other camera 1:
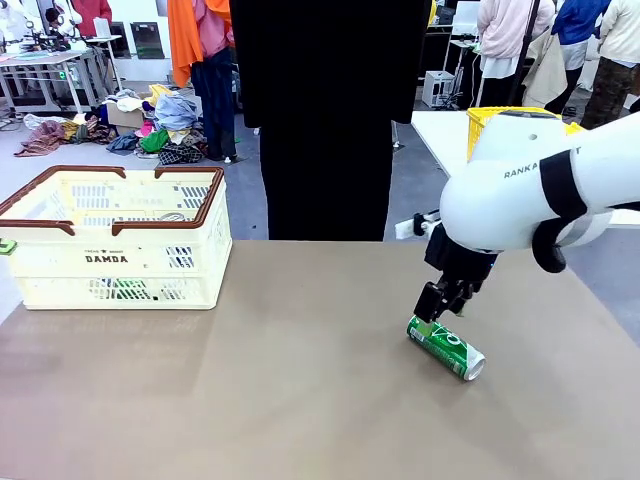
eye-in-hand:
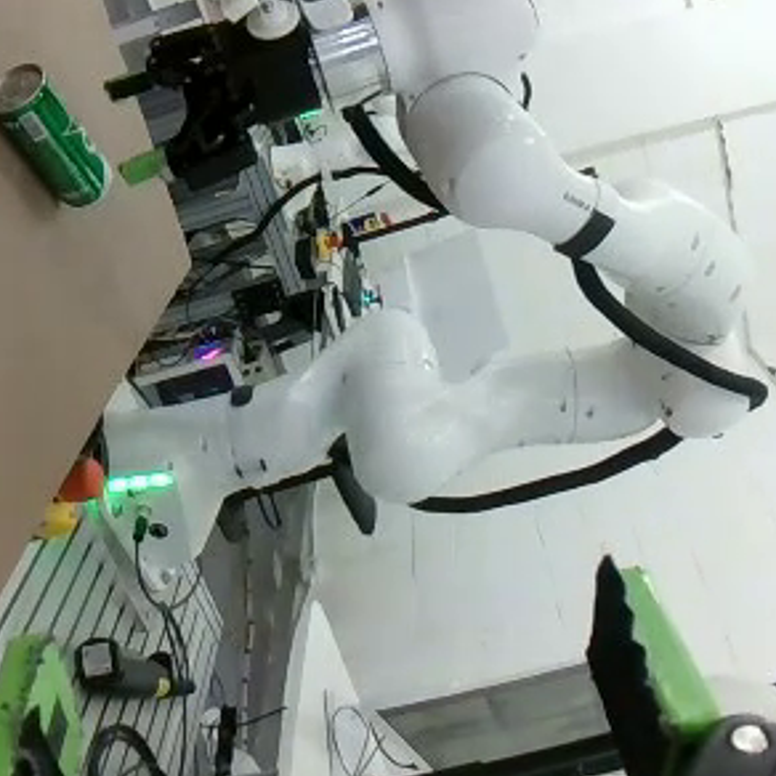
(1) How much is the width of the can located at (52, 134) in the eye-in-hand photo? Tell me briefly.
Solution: 55 mm wide.
